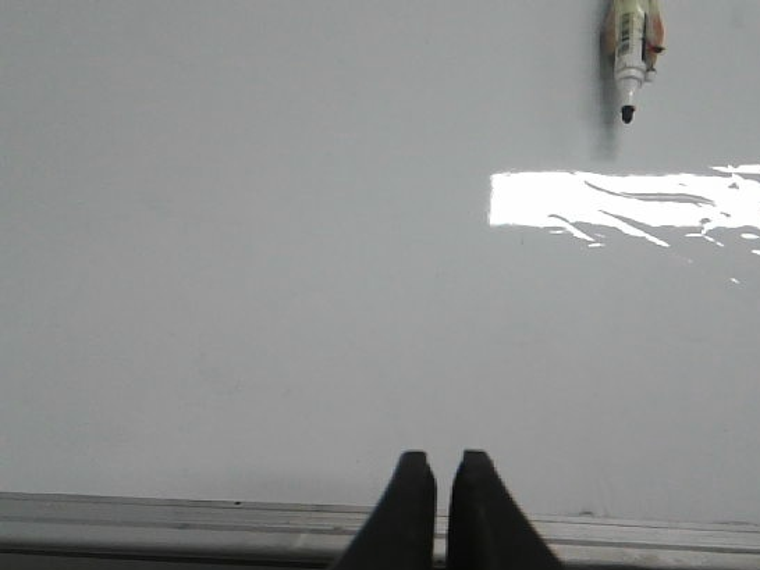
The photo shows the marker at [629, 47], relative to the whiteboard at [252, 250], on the right.
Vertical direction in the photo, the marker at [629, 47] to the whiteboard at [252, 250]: down.
